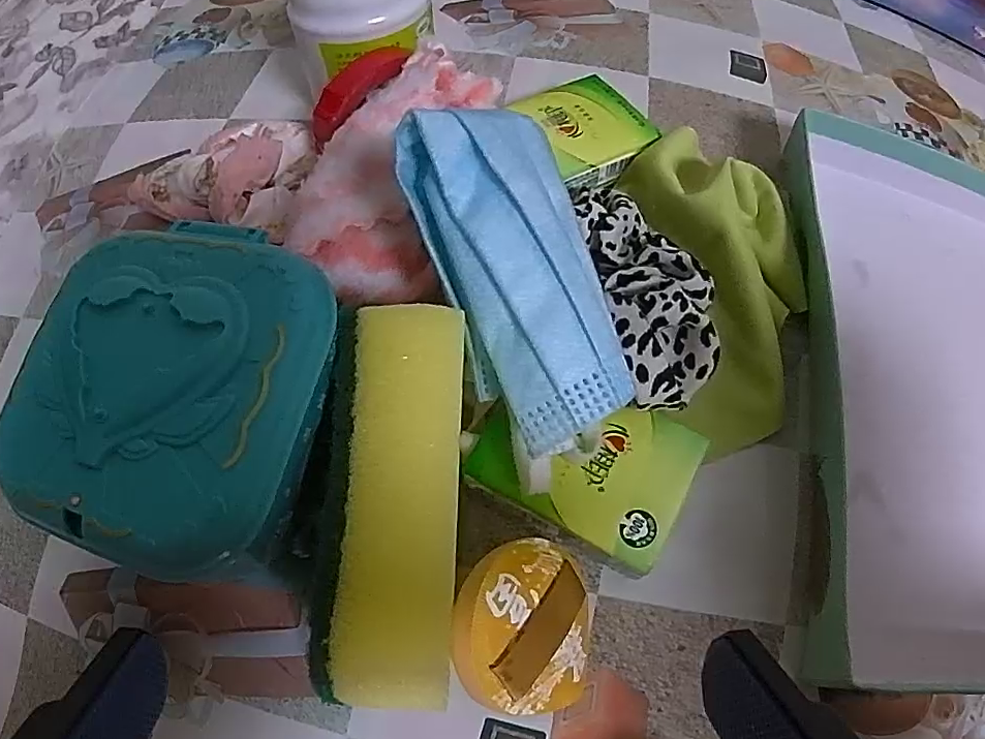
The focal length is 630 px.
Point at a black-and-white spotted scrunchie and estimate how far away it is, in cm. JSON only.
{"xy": [656, 302], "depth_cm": 17.6}
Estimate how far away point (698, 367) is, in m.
0.182
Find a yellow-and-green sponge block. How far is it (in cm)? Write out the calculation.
Pixel: (398, 509)
Edge pixels: (374, 708), (394, 307)
Apparent size = √((394 − 374)² + (708 − 307)²) = 401 px
Actual size ≈ 9.0 cm
Depth = focal length × actual size ÷ apparent size = 630 × 9.0 ÷ 401 = 14.1 cm
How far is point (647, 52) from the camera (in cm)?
26.7
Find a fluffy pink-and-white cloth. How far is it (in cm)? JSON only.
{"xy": [362, 198], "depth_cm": 18.8}
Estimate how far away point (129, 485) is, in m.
0.124
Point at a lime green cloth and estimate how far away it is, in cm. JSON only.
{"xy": [734, 240], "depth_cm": 19.1}
